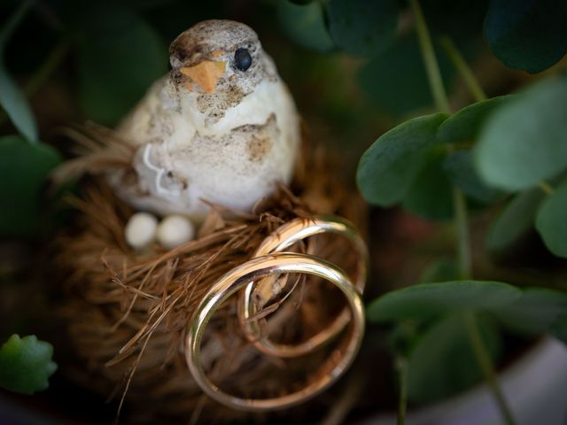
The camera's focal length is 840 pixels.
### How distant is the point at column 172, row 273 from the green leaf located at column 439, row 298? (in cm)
Around 3 cm.

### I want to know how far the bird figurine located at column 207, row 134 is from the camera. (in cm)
Around 10 cm.

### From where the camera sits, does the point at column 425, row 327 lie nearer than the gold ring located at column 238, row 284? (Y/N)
N.

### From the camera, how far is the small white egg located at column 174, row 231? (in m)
Around 0.11 m.

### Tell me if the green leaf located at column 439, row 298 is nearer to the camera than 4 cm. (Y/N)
N.

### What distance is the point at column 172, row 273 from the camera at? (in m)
Around 0.10 m.

